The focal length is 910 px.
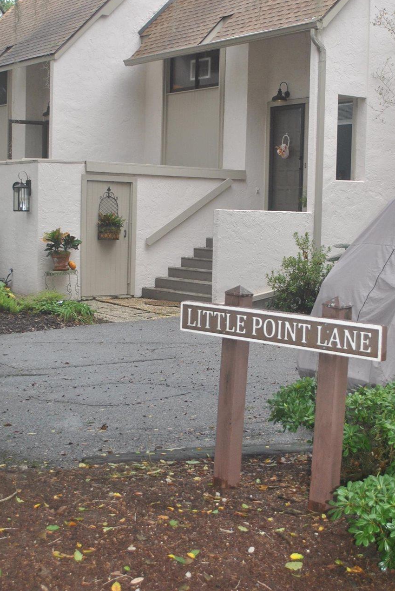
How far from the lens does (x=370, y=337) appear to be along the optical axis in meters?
4.03

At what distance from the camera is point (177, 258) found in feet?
54.0

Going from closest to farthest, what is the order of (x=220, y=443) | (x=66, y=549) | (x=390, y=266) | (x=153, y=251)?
(x=66, y=549) < (x=220, y=443) < (x=390, y=266) < (x=153, y=251)

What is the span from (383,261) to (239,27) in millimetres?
10324

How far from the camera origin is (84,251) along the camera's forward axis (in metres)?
15.6

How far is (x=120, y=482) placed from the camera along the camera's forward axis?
490cm

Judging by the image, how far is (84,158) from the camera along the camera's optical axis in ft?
61.2

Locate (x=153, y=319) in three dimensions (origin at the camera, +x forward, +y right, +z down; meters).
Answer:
(13.26, -0.65, 0.35)

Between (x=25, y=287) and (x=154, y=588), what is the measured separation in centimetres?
1218

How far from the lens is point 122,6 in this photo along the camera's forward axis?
1851cm

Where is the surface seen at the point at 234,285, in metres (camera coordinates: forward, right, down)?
(14.54, 0.60, -0.17)

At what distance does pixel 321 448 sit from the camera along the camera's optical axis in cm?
425

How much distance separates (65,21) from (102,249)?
5.93m

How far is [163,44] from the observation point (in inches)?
701

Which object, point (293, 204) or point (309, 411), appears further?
point (293, 204)

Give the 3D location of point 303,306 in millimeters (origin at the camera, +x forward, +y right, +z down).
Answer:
(13584, 1578, 167)

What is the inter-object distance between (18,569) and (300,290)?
10293mm

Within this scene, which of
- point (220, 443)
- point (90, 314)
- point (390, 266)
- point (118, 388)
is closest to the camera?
point (220, 443)

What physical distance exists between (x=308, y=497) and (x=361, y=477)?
277 mm

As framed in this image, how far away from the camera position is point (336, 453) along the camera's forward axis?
425cm

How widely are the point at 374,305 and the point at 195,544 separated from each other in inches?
117

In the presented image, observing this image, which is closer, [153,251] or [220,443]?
[220,443]
